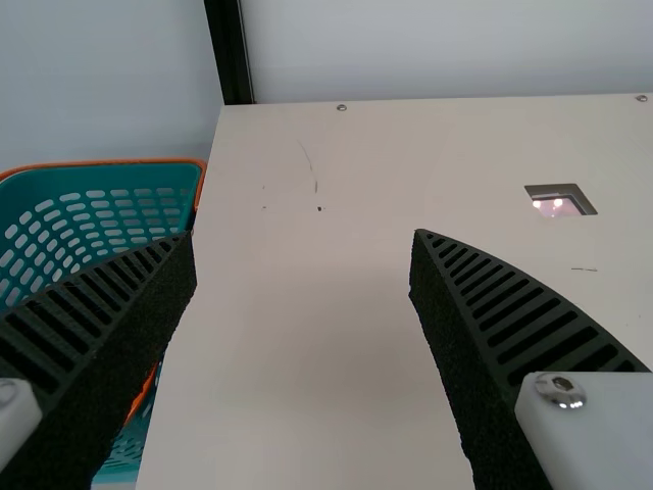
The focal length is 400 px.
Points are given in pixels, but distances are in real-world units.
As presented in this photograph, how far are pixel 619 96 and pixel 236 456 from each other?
2.222 feet

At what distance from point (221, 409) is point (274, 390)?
40 millimetres

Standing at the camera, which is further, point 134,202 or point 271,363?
point 134,202

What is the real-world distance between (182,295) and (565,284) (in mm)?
351

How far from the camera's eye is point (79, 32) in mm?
523

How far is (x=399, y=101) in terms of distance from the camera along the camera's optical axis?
566mm

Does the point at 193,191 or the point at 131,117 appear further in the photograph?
the point at 131,117

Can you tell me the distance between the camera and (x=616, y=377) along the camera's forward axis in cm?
6.8

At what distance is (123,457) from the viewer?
0.383 meters

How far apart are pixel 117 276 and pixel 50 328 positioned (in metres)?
0.020

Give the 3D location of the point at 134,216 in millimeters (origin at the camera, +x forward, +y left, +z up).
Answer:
(609, 296, 33)

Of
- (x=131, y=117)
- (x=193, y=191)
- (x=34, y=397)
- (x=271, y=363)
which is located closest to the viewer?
(x=34, y=397)

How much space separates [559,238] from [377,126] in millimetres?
256

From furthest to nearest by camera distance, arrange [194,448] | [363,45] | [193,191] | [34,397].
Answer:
1. [363,45]
2. [193,191]
3. [194,448]
4. [34,397]

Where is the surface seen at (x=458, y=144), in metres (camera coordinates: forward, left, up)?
(0.497, -0.165, 0.118)

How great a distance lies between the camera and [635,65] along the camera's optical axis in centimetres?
60.5

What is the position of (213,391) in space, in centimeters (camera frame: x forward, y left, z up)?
(29.2, 8.3, -11.3)

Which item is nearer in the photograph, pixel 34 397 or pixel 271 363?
pixel 34 397

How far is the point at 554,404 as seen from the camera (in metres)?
0.065

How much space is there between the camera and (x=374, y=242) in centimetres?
38.9

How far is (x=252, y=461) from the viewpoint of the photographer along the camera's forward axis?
26.2cm

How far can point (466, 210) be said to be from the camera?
419 millimetres

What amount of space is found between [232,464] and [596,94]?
2.187 ft
